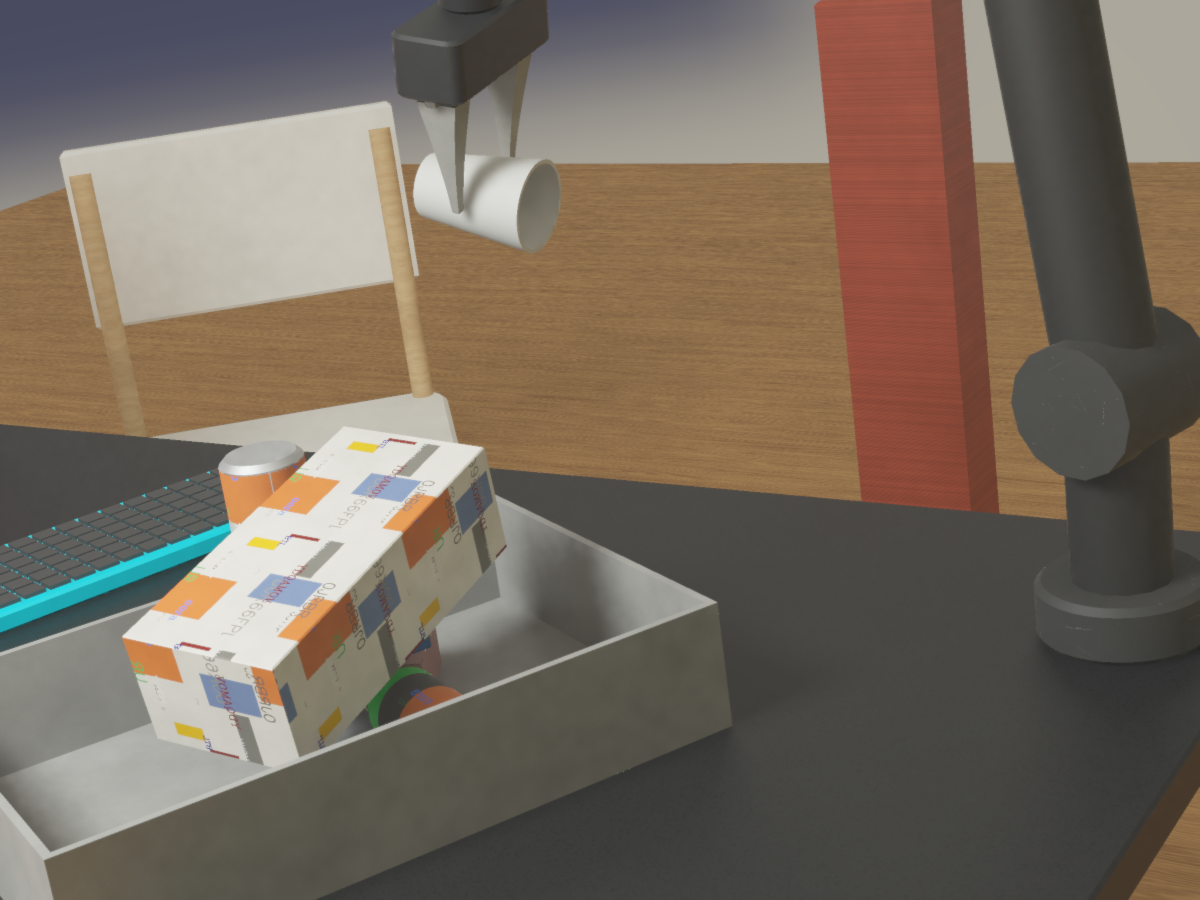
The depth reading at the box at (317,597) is 1090 millimeters.
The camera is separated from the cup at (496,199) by 1497 millimeters.
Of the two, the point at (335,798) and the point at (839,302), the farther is the point at (839,302).
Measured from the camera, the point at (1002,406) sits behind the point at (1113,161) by 2739 millimeters.
